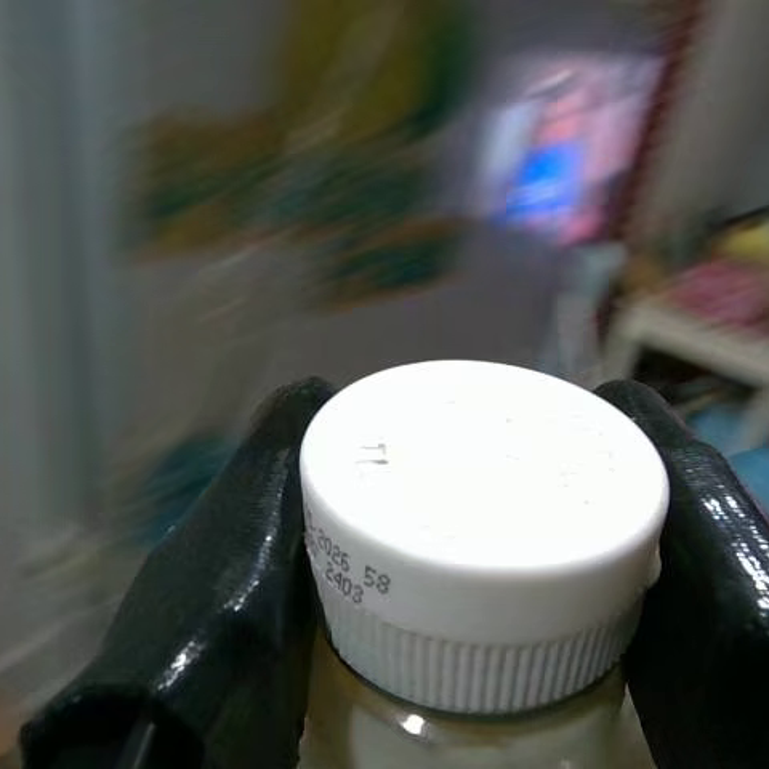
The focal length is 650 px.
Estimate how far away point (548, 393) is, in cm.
7.5
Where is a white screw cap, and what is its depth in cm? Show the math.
Pixel: (484, 483)
Edge pixels: (306, 537), (659, 537)
Apparent size = 659 - 306 = 353 px
Physical size ≈ 3.3 cm
Distance = focal length × physical size / apparent size = 650 × 3.3 / 353 = 6.1 cm
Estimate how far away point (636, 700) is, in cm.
7.1
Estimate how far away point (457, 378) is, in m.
0.077
